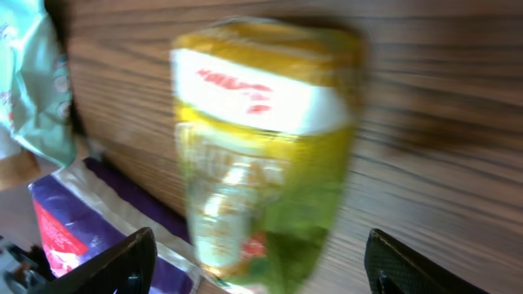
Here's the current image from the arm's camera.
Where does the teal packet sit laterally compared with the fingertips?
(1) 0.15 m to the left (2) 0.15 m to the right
(1)
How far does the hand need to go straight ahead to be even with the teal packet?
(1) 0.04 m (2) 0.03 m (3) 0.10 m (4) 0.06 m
(3)
